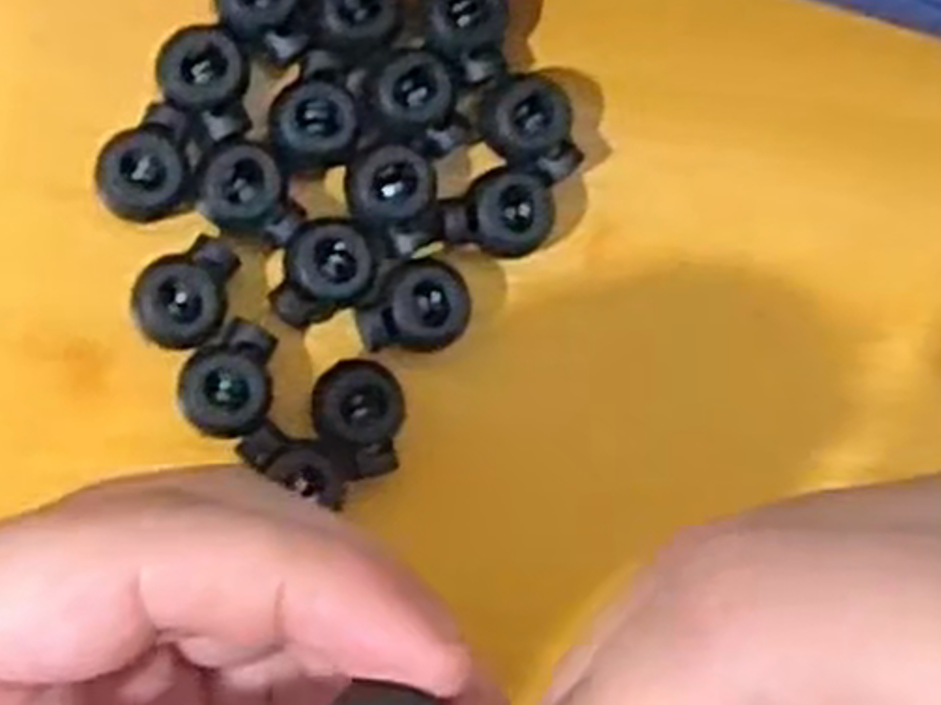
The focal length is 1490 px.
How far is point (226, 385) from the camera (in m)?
0.276
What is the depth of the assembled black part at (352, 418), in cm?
28.3
